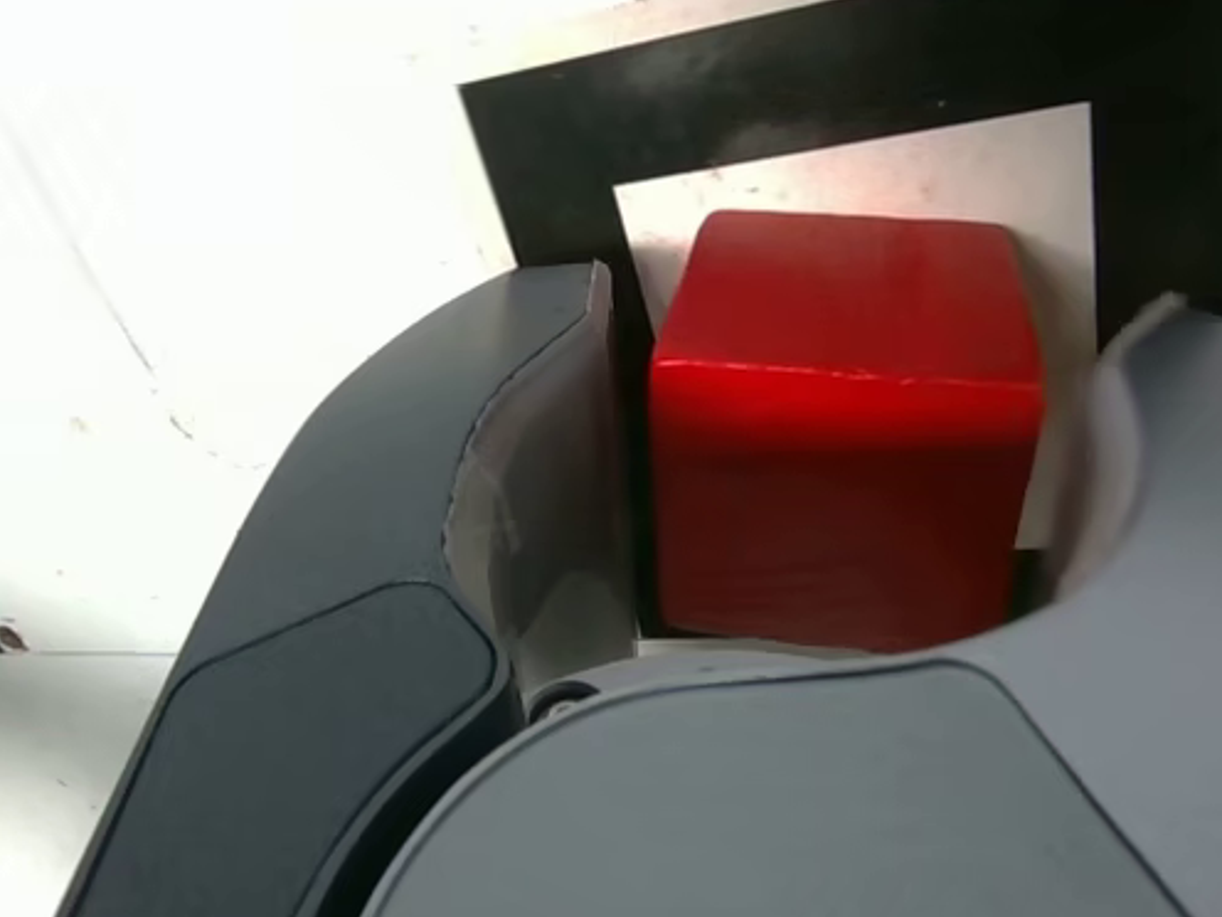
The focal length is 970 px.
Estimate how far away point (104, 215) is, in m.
0.160
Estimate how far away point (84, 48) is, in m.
0.144
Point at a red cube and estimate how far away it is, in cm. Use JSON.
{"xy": [843, 415], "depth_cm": 10.0}
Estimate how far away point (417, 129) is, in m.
0.138
